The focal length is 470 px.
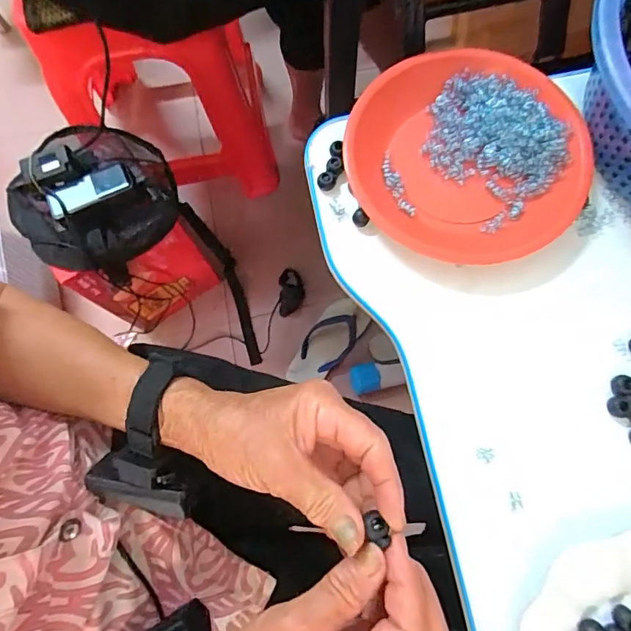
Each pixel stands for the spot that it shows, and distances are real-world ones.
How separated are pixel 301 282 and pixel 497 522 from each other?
0.73 m

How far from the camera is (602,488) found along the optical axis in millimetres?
330

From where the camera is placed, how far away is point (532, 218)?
380mm

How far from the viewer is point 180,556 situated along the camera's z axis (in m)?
0.36

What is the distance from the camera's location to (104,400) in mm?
318

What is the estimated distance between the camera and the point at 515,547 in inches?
12.53

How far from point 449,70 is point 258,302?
0.69m

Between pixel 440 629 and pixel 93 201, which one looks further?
pixel 93 201

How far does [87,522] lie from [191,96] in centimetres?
113.8

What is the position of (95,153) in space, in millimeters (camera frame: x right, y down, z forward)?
(-354, -261, 752)

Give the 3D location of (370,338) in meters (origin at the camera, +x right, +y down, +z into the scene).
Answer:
(0.117, 0.049, 0.986)

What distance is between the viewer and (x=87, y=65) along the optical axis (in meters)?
0.74

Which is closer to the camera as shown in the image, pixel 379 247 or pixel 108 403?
pixel 108 403

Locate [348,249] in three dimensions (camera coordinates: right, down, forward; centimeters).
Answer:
(2.8, -5.7, 40.1)

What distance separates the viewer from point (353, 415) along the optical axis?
0.876 feet

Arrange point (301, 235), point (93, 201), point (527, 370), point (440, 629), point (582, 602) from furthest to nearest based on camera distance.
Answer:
point (301, 235)
point (93, 201)
point (527, 370)
point (582, 602)
point (440, 629)

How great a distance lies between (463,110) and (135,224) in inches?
20.44

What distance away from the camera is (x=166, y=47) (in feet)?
2.35

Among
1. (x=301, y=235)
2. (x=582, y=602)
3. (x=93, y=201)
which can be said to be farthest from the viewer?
(x=301, y=235)

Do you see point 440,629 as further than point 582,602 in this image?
No

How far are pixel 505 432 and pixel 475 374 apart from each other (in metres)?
0.05

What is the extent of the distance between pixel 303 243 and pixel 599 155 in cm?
73.4

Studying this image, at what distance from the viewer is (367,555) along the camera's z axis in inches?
9.89
